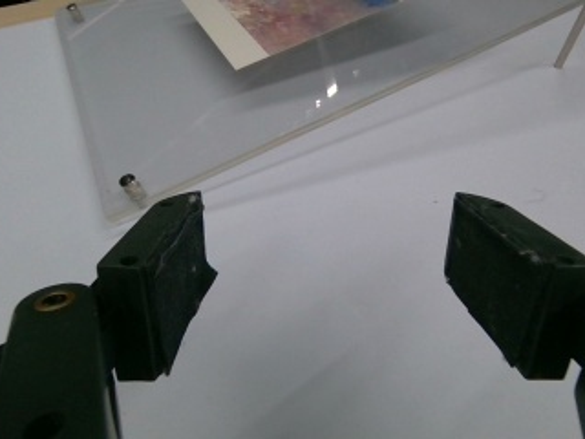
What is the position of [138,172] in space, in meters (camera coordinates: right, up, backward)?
(-0.081, 0.025, -0.211)

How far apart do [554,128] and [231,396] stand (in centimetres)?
24.3

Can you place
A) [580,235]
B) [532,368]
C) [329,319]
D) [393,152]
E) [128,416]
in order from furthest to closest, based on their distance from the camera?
[393,152], [580,235], [329,319], [128,416], [532,368]

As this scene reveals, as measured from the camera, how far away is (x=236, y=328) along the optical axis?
0.506 feet

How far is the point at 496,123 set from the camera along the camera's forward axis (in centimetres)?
24.5

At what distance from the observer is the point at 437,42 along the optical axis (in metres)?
0.314

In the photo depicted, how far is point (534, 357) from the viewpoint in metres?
0.073

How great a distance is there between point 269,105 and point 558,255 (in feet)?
0.685

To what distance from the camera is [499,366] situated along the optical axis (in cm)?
14.4

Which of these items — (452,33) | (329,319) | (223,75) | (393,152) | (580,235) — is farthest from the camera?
(452,33)

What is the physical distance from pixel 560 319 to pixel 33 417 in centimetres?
8.3

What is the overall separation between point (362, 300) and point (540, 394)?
70 mm

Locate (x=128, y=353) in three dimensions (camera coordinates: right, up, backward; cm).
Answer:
(-3.1, -2.5, -7.5)

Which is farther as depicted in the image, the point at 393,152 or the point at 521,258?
the point at 393,152

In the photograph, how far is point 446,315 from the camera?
158 mm

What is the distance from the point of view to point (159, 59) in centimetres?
28.7

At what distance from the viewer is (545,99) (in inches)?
10.43

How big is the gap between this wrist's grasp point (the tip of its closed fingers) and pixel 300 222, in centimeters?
8.3

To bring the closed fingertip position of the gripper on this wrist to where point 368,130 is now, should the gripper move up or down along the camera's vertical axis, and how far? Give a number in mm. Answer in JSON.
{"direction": "up", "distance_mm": 49}

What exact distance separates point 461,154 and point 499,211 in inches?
5.81

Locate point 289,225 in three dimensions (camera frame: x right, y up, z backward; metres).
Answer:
(-0.001, -0.003, -0.188)

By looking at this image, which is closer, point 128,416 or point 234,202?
point 128,416

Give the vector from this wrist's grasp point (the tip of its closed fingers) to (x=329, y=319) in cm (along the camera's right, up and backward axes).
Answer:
(0.8, -4.4, -4.9)

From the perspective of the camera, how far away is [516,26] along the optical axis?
33.8cm

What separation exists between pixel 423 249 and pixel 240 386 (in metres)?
0.098

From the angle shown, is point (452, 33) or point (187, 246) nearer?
point (187, 246)

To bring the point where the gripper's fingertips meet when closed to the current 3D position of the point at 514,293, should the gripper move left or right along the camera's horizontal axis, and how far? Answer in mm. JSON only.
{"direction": "right", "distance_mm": 36}
